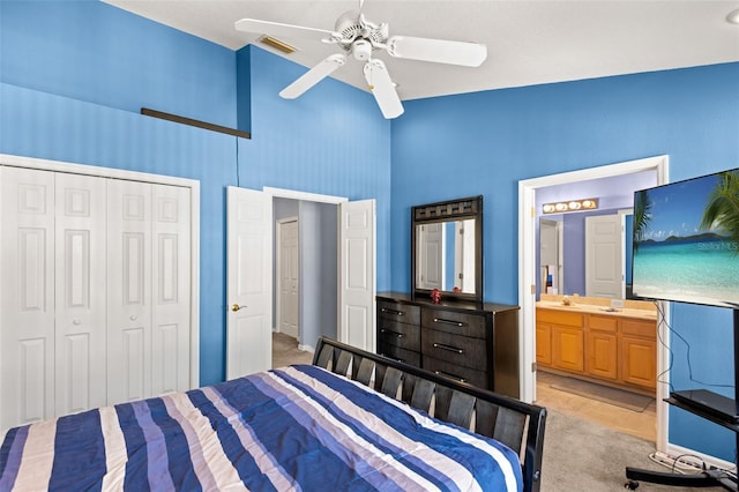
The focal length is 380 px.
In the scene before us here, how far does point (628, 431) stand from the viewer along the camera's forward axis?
3.04 m

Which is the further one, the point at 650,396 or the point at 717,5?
the point at 650,396

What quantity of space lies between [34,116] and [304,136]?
214 cm

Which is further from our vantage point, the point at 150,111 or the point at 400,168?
the point at 400,168

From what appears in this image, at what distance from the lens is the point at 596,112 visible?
313 cm

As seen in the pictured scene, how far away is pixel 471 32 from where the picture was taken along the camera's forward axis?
278 cm

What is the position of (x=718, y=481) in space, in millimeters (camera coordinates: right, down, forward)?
(1966, 1323, 2135)

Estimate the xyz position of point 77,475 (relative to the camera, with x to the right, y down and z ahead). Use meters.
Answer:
(-0.95, 0.74, 1.23)

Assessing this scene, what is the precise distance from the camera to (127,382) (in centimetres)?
282

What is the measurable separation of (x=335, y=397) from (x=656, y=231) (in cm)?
217

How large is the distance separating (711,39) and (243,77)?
11.7 feet

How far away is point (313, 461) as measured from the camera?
131cm

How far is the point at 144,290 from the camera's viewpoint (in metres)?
2.92

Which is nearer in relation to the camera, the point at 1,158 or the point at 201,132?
the point at 1,158

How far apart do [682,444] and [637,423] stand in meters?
0.56

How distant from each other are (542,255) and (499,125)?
1903 millimetres

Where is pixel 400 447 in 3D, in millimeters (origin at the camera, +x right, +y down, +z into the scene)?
(112, 740, 1393)

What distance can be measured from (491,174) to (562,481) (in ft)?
8.66

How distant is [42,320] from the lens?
97.6 inches

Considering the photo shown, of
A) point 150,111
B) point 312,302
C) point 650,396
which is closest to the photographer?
point 150,111

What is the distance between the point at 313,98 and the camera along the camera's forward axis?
13.3 ft

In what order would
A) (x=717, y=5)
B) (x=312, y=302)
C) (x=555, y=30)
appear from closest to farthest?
(x=717, y=5)
(x=555, y=30)
(x=312, y=302)

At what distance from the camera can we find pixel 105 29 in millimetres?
2938
